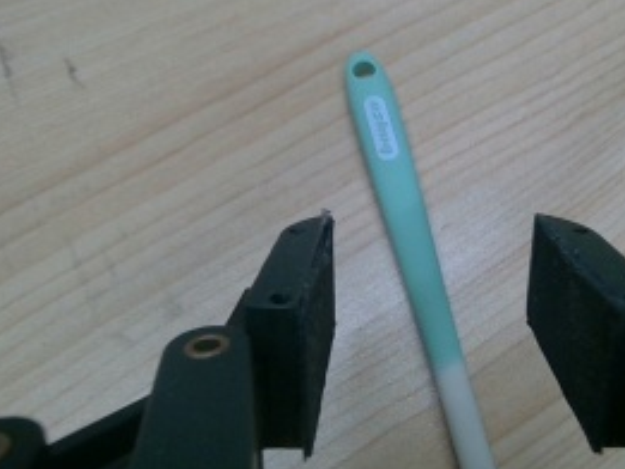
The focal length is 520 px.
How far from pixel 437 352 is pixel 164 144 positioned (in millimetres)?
112

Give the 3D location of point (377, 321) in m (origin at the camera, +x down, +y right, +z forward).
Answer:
(0.025, 0.019, 0.150)

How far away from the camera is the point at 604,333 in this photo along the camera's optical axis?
7.0 centimetres

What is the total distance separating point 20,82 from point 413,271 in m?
0.156

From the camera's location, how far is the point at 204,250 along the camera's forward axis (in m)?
0.165

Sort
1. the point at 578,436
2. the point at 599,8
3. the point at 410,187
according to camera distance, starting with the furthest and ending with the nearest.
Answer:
the point at 599,8, the point at 410,187, the point at 578,436

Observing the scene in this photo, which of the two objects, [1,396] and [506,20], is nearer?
[1,396]

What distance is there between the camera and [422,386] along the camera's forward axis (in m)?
0.142

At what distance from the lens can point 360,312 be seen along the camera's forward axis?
15.1 cm

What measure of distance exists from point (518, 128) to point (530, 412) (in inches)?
3.53

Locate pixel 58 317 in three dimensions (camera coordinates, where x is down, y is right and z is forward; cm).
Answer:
(2.4, -7.4, 16.4)

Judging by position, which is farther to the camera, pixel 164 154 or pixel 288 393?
pixel 164 154

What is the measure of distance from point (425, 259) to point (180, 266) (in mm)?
74

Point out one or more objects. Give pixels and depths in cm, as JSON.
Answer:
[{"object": "spatula", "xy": [415, 221], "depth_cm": 15.2}]

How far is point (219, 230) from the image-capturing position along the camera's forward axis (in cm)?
16.6

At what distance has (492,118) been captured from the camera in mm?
167

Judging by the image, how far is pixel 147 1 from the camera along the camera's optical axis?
0.669ft

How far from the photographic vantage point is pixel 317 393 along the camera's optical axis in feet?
0.273
